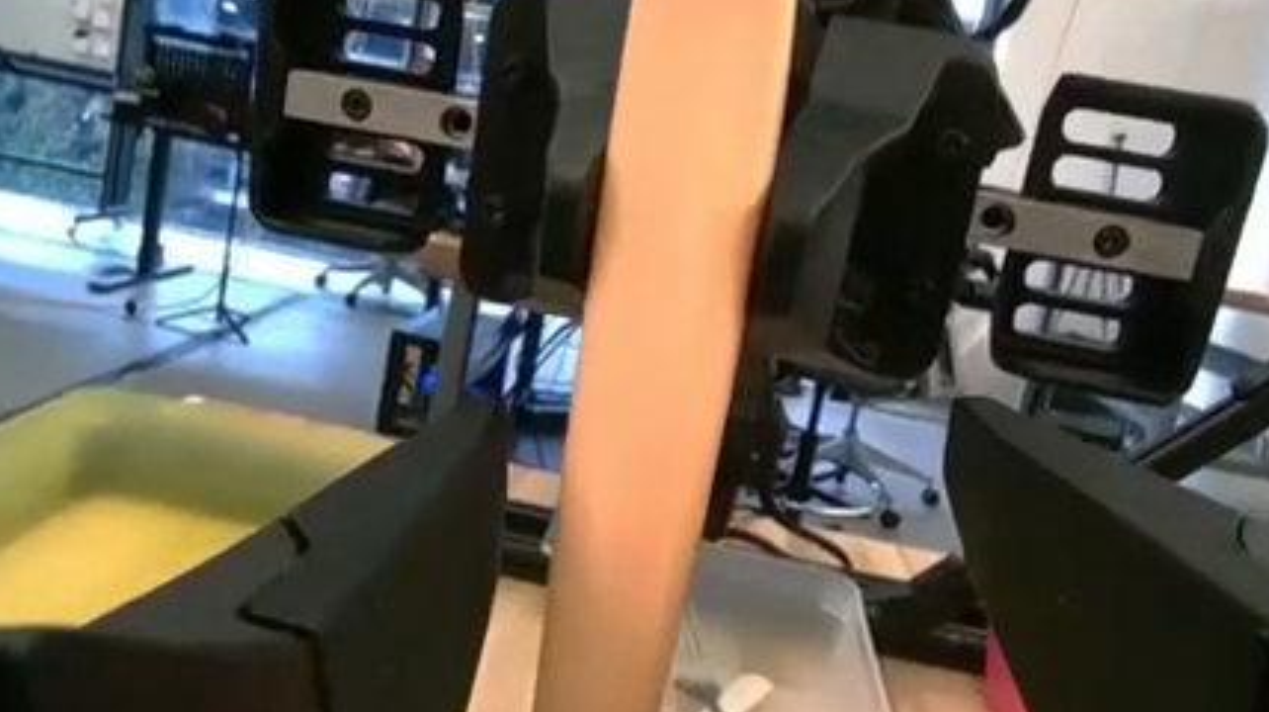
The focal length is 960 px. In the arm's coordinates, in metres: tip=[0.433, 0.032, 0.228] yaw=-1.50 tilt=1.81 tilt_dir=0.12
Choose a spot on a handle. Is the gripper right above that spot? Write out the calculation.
Handle: pixel (677, 324)
Going straight down, the gripper lands at: (730, 440)
Gap right in the picture ≈ -0.009 m
Gap up in the picture ≈ -0.018 m, ignoring height (the point only appears above the landing spot because of the viewpoint)
Picture right, in the arm's axes = (cos(yaw), sin(yaw)) = (cos(-1.50), sin(-1.50)) = (0.071, -0.997)
Picture up, in the arm's axes = (-sin(yaw), cos(yaw)) = (0.997, 0.071)
Move = gap right * picture right + gap up * picture up = -0.009 * (0.071, -0.997) + (-0.018) * (0.997, 0.071) = (-0.019, 0.008) m
Goal = tip + move = (0.433, 0.032) + (-0.019, 0.008) = (0.414, 0.040) m
Distance to move = sqrt((-0.019)^2 + 0.008^2) = 0.021 m
Lined up (within 0.02 m)? 0.021 >= 0.02, so no
